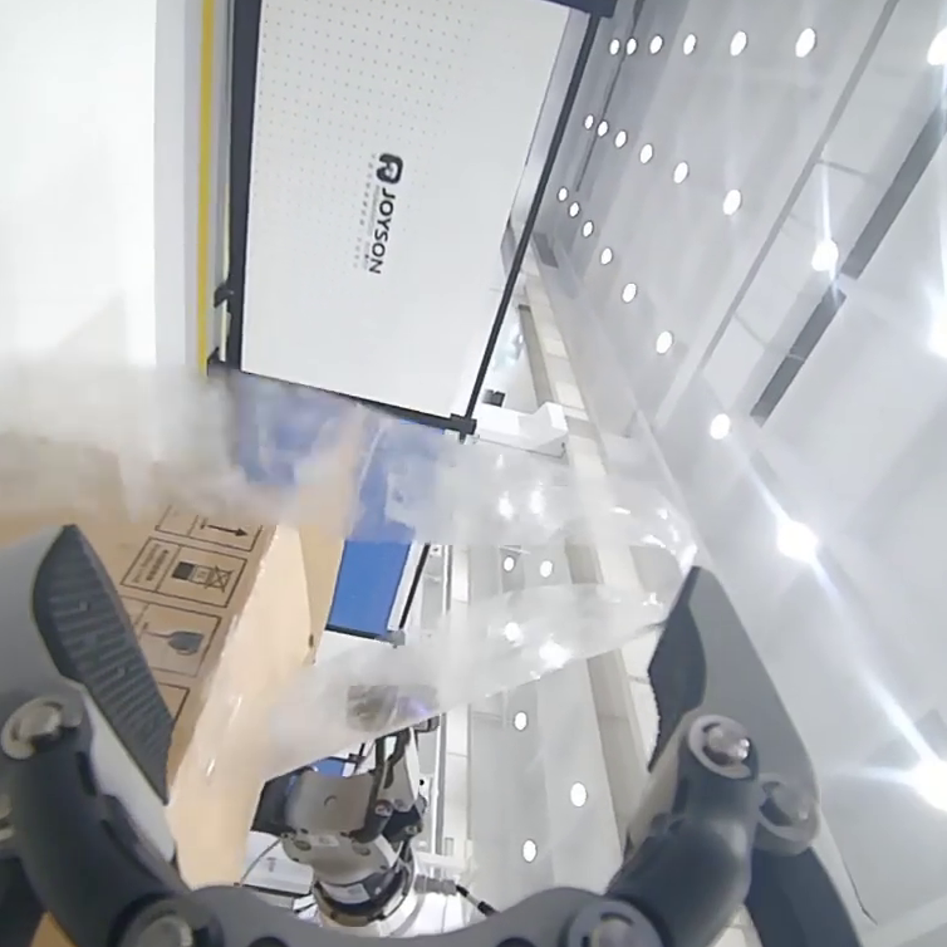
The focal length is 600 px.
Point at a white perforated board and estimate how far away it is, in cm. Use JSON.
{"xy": [376, 54], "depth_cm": 187.3}
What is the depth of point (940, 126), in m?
3.755
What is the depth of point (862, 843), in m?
3.713
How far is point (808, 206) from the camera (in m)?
4.683
